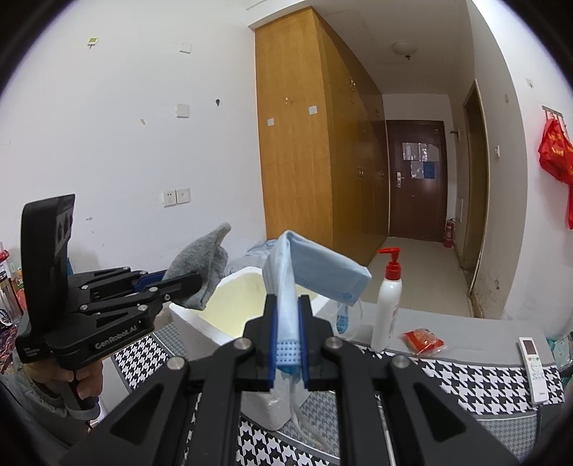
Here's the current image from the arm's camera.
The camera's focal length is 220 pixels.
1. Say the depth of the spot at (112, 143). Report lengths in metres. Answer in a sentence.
That's 0.74 metres.
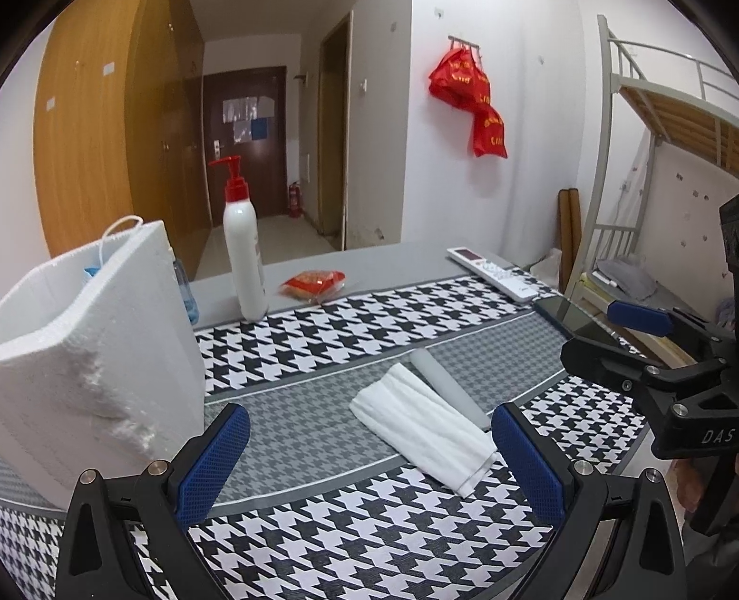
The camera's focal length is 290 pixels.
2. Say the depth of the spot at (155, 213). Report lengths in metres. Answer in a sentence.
That's 1.26 metres.
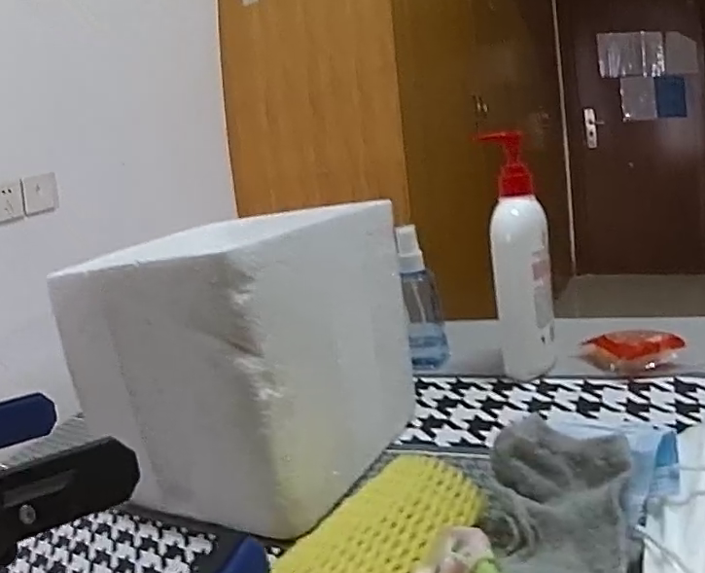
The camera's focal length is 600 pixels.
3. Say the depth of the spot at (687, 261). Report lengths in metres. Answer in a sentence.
That's 3.48 metres.
